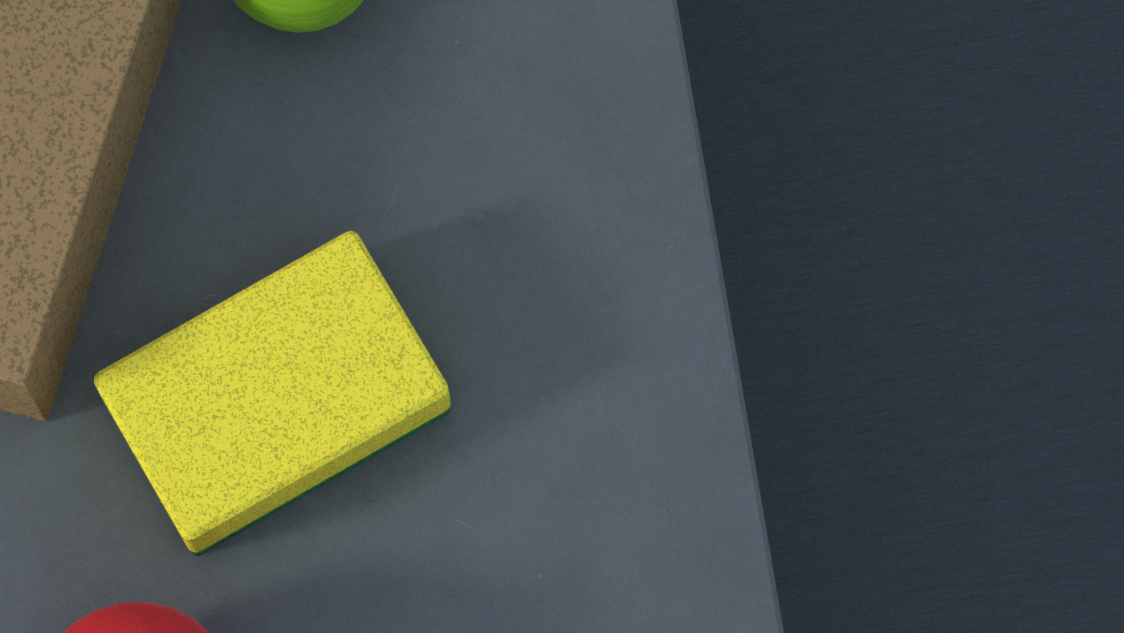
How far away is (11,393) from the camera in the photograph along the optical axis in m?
1.55

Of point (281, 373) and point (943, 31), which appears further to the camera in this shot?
point (943, 31)

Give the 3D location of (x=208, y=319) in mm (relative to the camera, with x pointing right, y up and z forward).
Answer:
(-132, -1, 1559)

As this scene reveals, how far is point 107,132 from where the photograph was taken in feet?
5.09

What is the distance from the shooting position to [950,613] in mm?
2235

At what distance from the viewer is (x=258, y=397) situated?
61.09 inches

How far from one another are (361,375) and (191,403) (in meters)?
0.06

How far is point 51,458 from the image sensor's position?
1581mm

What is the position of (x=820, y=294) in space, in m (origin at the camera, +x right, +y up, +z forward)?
(0.141, 0.012, 2.280)

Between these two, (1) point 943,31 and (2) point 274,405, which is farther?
(1) point 943,31

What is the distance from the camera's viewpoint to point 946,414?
226.2 cm

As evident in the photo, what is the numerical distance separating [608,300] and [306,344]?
0.394ft

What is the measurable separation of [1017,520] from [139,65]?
2.656 feet

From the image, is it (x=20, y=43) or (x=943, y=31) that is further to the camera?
(x=943, y=31)

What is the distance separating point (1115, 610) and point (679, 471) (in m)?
0.71

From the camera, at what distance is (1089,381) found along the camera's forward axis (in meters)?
2.27

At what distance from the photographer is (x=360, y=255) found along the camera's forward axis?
1565mm
